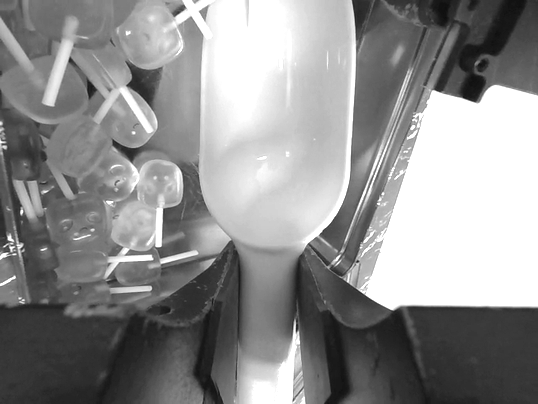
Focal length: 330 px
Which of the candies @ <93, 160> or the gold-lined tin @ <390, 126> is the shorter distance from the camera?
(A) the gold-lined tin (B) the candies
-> (B)
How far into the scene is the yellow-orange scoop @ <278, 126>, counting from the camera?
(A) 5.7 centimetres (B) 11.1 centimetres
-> (B)
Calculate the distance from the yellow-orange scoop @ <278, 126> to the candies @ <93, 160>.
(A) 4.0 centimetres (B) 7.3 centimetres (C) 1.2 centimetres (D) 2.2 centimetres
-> (B)
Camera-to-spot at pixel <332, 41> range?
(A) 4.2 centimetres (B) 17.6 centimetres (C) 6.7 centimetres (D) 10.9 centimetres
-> (D)
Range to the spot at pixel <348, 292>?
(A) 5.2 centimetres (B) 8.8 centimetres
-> (B)
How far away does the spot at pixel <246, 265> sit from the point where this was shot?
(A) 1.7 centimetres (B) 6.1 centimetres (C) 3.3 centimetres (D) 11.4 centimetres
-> (D)
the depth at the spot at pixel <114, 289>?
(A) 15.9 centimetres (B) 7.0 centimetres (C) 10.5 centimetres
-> (A)
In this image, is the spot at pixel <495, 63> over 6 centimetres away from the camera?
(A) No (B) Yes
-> (B)
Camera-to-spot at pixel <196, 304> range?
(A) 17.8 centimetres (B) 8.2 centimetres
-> (B)
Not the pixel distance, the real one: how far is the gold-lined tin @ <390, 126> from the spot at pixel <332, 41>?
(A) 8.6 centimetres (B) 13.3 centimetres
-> (A)
